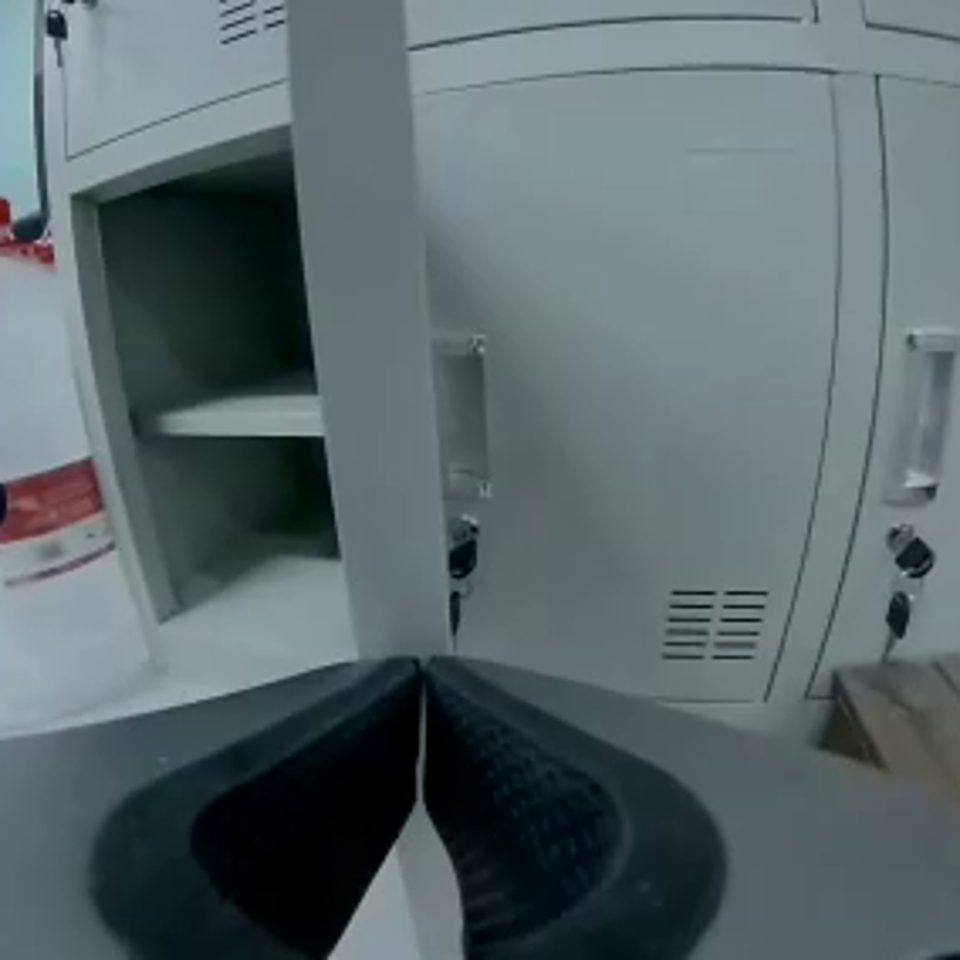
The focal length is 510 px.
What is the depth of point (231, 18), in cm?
29.2
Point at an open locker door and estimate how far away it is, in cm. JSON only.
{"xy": [353, 211], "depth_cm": 9.6}
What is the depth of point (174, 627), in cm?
47.8
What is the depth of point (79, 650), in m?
0.420
